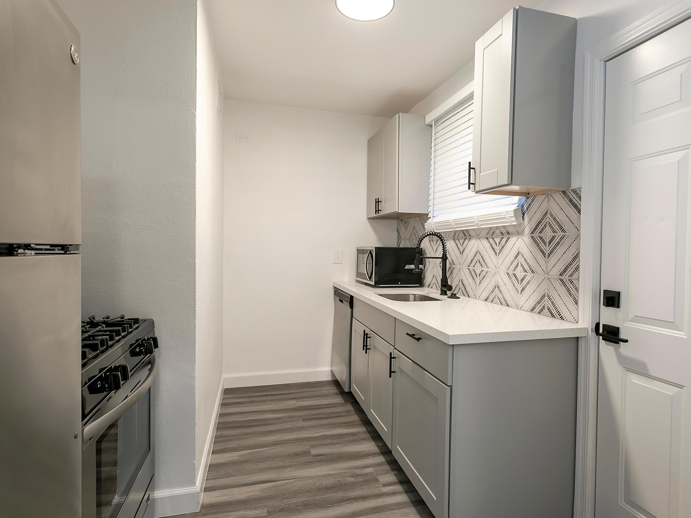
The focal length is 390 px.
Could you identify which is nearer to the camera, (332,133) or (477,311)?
(477,311)

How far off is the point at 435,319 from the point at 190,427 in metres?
1.19

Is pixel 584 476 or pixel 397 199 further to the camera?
pixel 397 199

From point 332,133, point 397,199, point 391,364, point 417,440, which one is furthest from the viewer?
point 332,133

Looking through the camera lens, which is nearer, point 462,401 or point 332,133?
point 462,401

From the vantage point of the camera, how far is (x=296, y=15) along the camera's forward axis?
2.14 m

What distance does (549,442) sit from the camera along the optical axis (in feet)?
5.21

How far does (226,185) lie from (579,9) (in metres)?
2.69

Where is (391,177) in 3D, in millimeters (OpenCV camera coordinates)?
(372, -659, 3131)

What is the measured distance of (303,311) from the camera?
3569mm

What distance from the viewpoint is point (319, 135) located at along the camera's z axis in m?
3.57

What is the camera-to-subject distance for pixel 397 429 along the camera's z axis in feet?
6.60

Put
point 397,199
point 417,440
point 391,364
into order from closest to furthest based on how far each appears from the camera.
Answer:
1. point 417,440
2. point 391,364
3. point 397,199

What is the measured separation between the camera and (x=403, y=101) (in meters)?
3.38

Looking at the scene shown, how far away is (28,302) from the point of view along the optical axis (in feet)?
1.74

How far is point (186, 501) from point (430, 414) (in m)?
1.15

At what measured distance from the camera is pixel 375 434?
251 cm

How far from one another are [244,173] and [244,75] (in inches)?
31.3

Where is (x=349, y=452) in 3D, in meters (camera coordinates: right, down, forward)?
(0.03, 1.14, 2.29)

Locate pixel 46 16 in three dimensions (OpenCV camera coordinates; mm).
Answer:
(-428, -349, 571)

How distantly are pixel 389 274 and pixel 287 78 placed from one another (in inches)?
66.1

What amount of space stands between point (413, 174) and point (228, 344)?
2.13 metres

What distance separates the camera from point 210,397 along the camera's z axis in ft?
7.62
